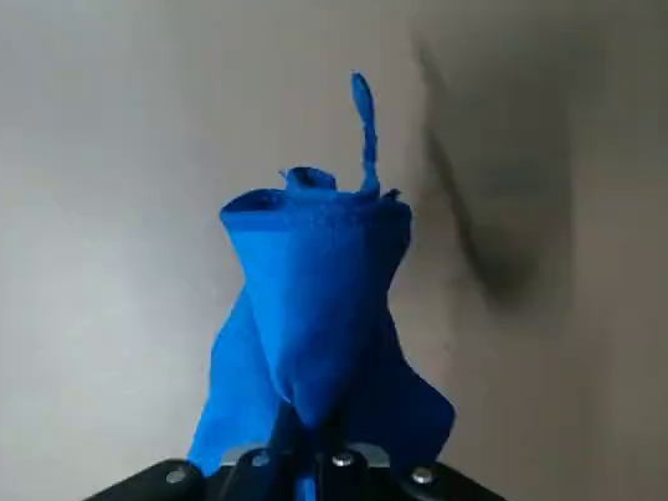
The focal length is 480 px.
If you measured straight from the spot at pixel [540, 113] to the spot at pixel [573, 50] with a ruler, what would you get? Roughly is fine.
35mm.
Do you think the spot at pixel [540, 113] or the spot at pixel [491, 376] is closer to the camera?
The spot at pixel [540, 113].
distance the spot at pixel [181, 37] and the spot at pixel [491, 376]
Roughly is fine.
269mm.
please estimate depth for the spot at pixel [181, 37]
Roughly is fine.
267mm.
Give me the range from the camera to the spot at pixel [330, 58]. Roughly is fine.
261mm.
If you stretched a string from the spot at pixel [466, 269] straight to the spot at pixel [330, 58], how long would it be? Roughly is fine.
141mm.
